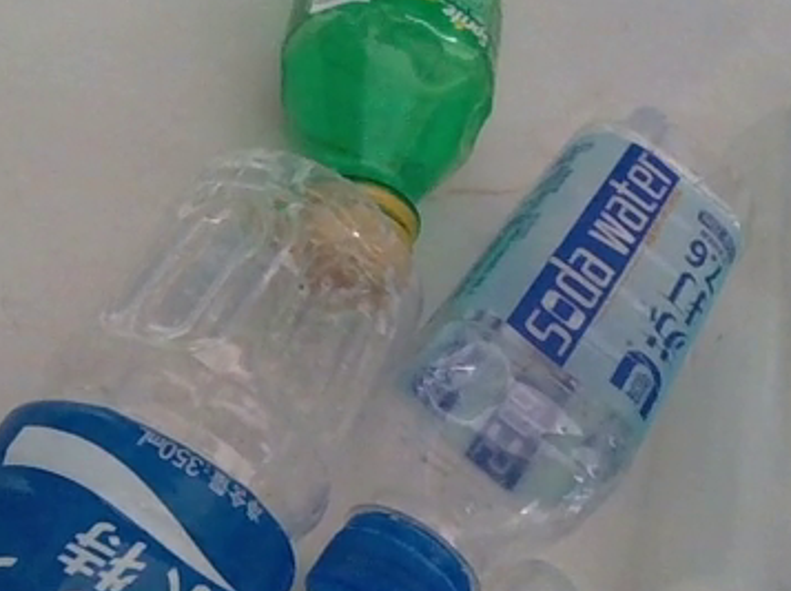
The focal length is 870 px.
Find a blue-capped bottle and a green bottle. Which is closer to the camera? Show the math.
Blue-capped bottle: at (94, 583), depth ~ 13.2 cm
Green bottle: at (395, 23), depth ~ 21.9 cm
Depths: 13.2 < 21.9
Closer: blue-capped bottle
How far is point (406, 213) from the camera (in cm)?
21.5
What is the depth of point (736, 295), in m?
0.238
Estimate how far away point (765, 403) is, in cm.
21.4
